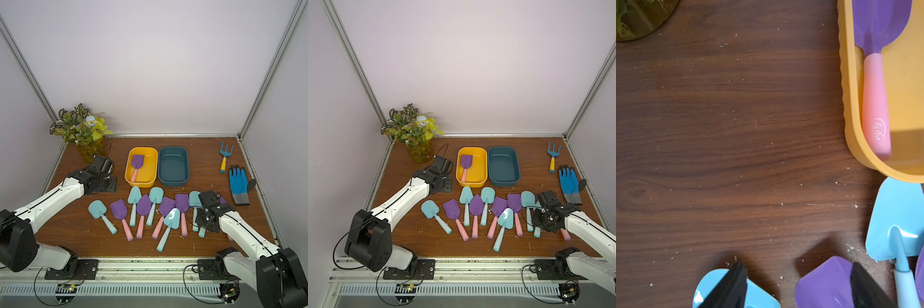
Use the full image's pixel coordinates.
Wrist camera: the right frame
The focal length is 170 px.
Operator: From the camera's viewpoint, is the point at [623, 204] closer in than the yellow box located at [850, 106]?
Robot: No.
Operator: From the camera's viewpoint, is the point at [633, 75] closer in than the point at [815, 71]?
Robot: No.
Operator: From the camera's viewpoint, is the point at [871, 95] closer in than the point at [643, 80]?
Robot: Yes.
